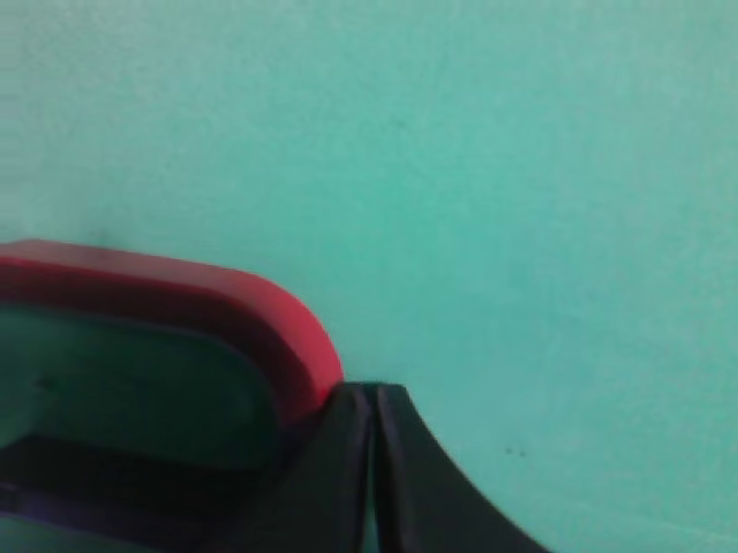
> How far from the camera would you say the spot at x=404, y=535 is? Measure in mm.
65 mm or so.
> How far from the camera would you say the spot at x=336, y=489 is? Measure in mm.
76 mm or so.
> How far from the camera would you say the spot at x=363, y=418 is? Measure in mm.
97 mm or so.
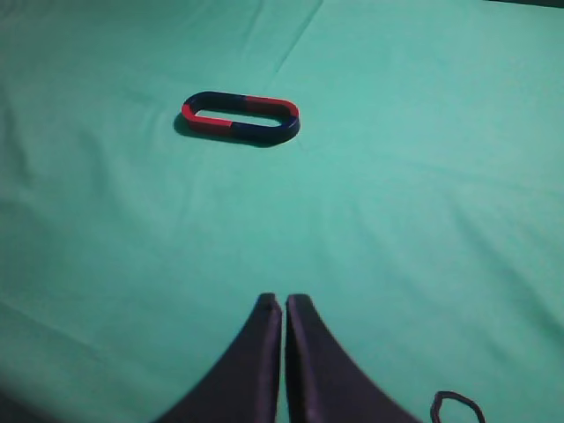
> How far from the camera would you say the spot at x=231, y=269 is? Measure in mm.
443 mm or so.
> How far from the camera would you say the spot at x=288, y=262 is? Measure in mm.
447 mm or so.
> How far from the camera would you say the spot at x=304, y=408 is? Measure in mm.
66 mm or so.
